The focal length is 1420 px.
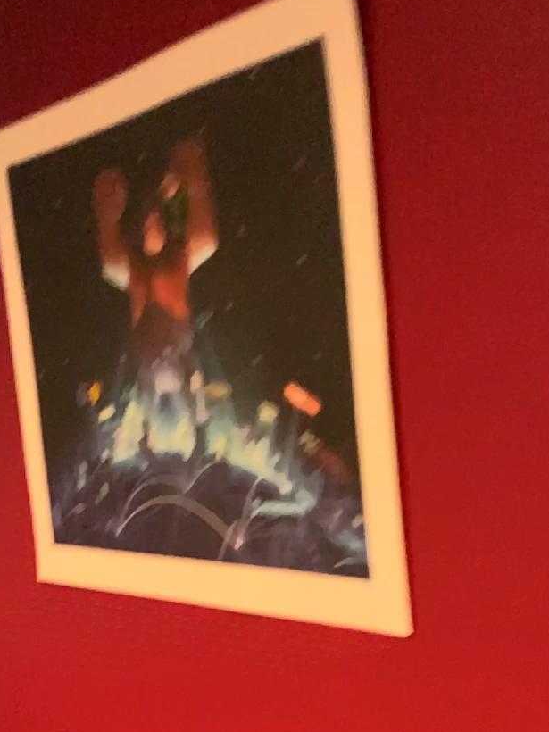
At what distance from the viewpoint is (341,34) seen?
2.02ft

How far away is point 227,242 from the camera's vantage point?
70cm

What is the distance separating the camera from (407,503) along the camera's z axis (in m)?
0.60

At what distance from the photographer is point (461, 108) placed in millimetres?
561

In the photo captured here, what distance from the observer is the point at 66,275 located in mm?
845

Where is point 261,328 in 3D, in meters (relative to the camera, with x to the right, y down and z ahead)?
(-0.01, -0.02, 0.68)

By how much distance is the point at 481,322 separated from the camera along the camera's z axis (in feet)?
1.82

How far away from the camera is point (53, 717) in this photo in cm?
93

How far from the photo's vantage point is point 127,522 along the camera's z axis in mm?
811

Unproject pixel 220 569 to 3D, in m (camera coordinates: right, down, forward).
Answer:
(-0.03, 0.10, 0.73)

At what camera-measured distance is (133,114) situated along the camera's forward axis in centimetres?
76
